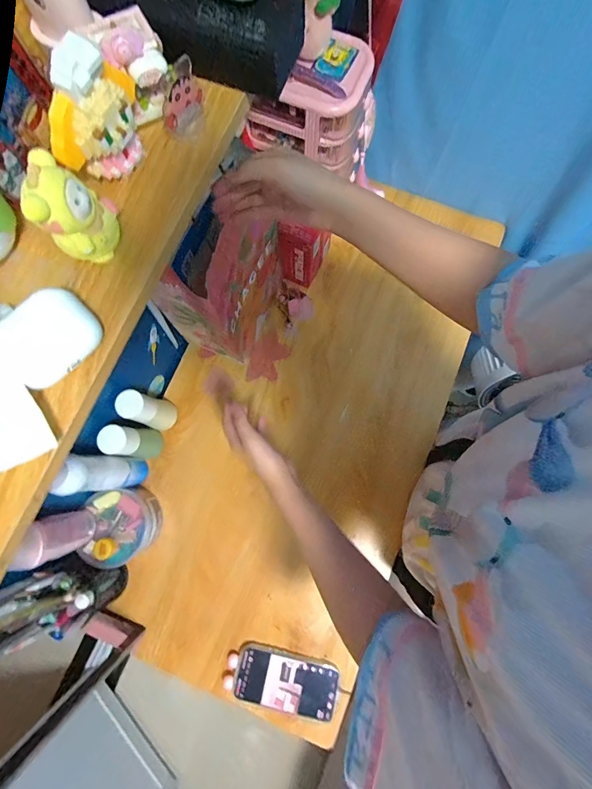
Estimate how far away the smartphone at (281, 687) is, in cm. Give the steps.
Opposite edges: (227, 667), (337, 697)
Actual span across the line of sight ≈ 18.4 cm
Span in pixels = sqrt((337 - 227)^2 + (697 - 667)^2) = 114 px
Focal length ≈ 350 px
Distance from the camera = focal length * actual span / span in pixels = 350 * 18.4 / 114 = 56.5 cm
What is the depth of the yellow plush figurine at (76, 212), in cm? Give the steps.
Opposite edges: (25, 175), (116, 250)
Actual span across the line of sight ≈ 6.7 cm
Span in pixels = sqrt((116 - 25)^2 + (250 - 175)^2) = 118 px
Distance from the camera = focal length * actual span / span in pixels = 350 * 6.7 / 118 = 19.9 cm
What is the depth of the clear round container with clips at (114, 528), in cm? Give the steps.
Opposite edges: (84, 510), (161, 510)
Actual span across the line of sight ≈ 13.3 cm
Span in pixels = 161 - 84 = 77 px
Distance from the camera = focal length * actual span / span in pixels = 350 * 13.3 / 77 = 60.5 cm
